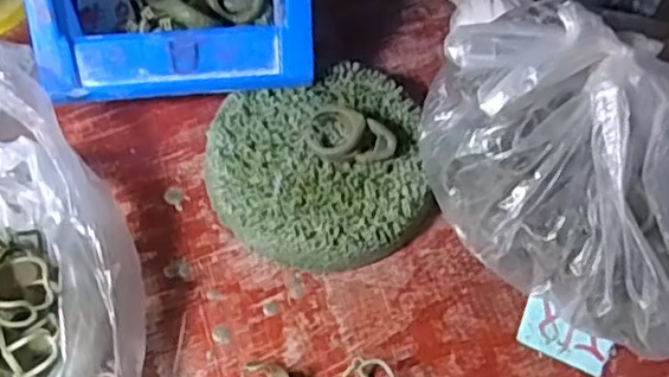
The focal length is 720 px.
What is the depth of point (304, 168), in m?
0.312
